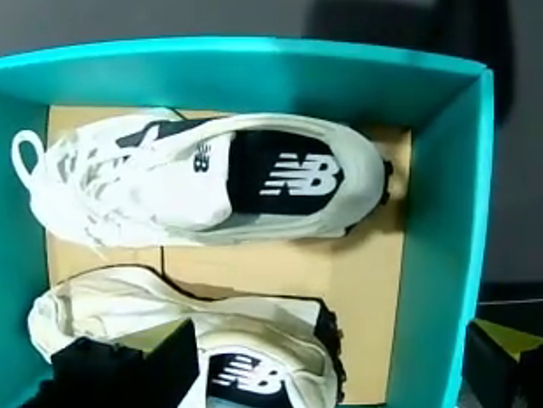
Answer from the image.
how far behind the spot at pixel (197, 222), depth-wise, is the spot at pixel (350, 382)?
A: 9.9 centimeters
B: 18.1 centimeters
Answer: A: 9.9 centimeters
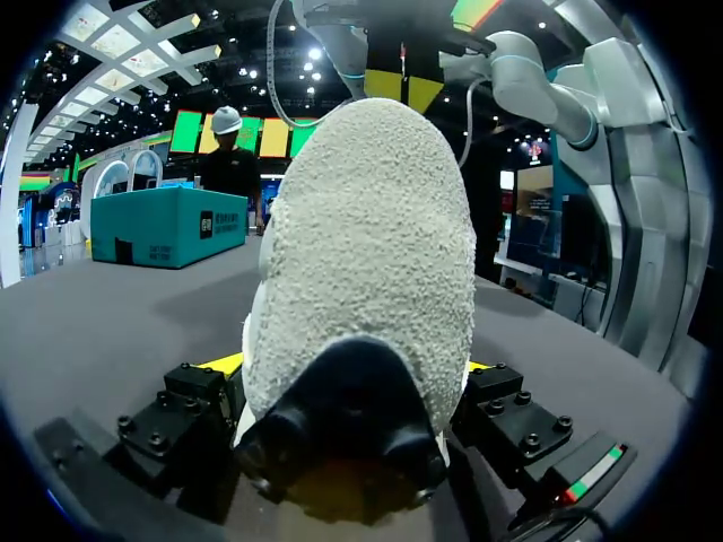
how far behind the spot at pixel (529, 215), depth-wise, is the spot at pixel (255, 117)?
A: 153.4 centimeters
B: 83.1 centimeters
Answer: A: 153.4 centimeters
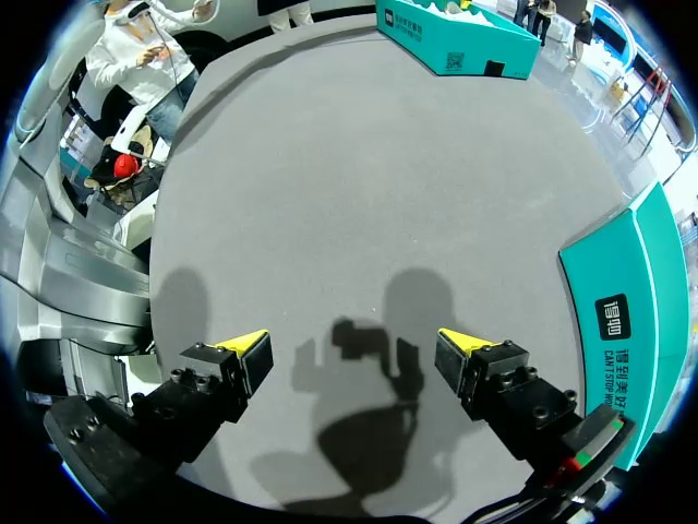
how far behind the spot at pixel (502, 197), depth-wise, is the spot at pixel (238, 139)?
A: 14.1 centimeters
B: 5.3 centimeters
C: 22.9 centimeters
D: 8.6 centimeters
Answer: D: 8.6 centimeters
